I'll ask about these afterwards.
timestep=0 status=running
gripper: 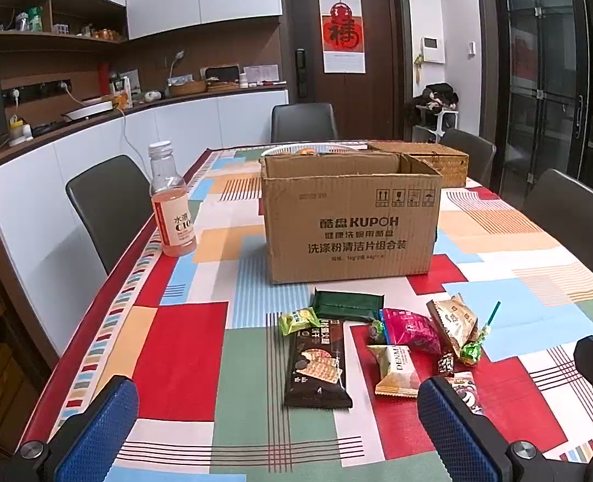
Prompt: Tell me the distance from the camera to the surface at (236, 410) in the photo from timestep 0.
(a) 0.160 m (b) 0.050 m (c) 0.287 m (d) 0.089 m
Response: c

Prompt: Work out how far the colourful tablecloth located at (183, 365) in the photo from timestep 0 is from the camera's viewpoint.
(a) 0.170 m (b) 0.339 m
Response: b

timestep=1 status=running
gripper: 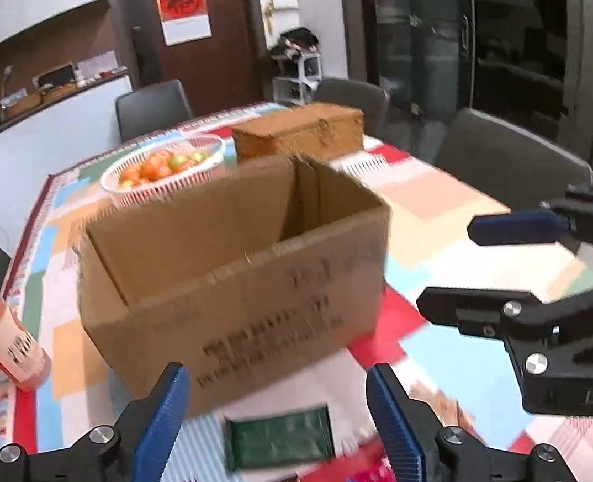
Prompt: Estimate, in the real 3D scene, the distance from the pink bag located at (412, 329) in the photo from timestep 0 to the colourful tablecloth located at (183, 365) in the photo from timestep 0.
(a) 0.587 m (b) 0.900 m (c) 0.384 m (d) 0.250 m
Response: d

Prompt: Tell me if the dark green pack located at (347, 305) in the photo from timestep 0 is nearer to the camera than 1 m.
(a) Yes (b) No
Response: a

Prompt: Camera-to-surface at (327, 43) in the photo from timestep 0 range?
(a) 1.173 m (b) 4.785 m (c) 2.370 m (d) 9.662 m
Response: c

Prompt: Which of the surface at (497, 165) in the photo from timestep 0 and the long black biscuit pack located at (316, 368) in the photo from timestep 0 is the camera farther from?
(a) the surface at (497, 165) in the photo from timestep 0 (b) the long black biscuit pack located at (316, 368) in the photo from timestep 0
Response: a

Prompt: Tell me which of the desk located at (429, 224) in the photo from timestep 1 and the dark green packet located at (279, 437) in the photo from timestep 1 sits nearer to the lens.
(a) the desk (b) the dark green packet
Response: b

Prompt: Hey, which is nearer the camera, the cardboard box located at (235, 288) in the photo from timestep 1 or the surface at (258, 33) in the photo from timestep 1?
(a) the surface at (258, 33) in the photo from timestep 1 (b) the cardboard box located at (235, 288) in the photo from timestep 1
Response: b

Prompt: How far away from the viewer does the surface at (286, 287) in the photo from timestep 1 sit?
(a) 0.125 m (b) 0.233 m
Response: b

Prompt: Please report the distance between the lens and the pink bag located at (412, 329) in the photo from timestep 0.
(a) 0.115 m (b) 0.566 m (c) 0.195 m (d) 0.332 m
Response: d

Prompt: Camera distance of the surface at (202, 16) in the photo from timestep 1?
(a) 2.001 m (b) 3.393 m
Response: a

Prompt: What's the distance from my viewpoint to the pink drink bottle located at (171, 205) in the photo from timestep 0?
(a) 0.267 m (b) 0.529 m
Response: b

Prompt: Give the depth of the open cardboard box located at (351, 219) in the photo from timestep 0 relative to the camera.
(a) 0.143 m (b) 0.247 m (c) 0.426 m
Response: c

